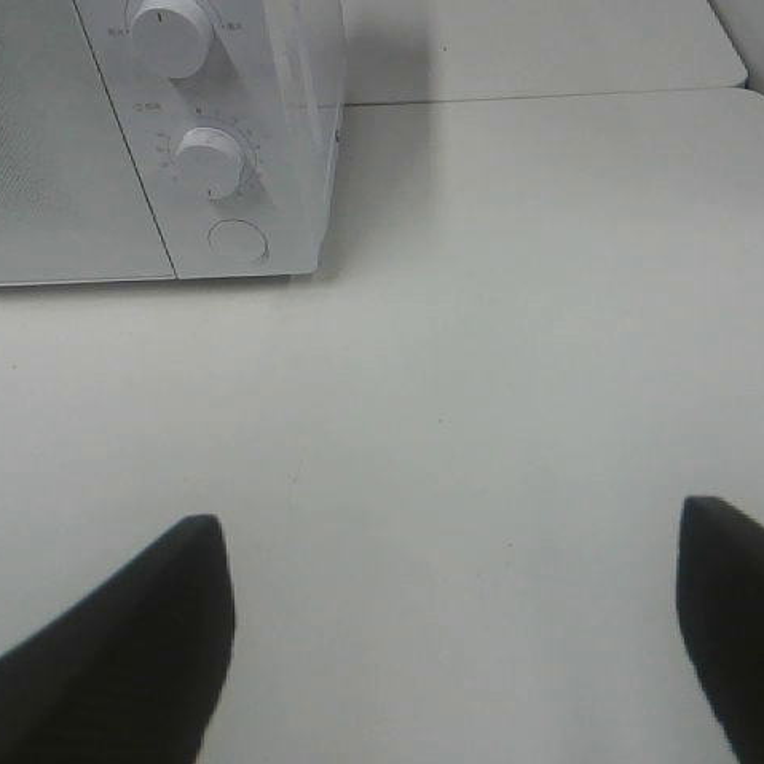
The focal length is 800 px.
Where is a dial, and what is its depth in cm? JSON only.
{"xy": [171, 31], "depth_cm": 38.3}
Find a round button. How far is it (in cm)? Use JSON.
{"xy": [238, 240], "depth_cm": 49.9}
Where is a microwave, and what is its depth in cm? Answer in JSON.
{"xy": [117, 139], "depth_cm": 44.0}
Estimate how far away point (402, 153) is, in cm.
62.5
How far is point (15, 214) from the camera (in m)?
0.469
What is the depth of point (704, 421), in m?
0.442
